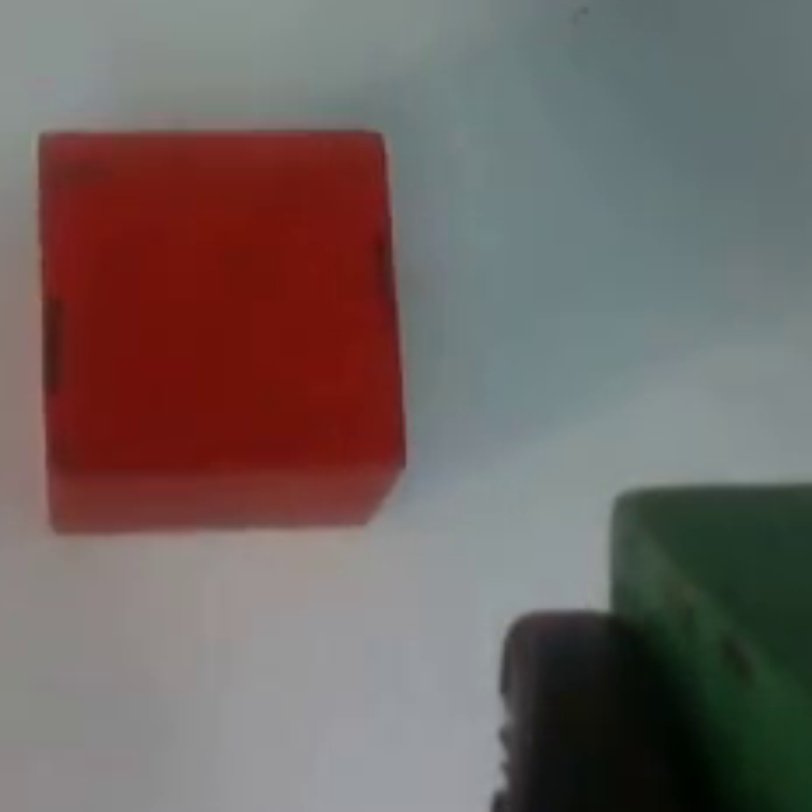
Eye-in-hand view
the red cube physical width: 4.8 cm.
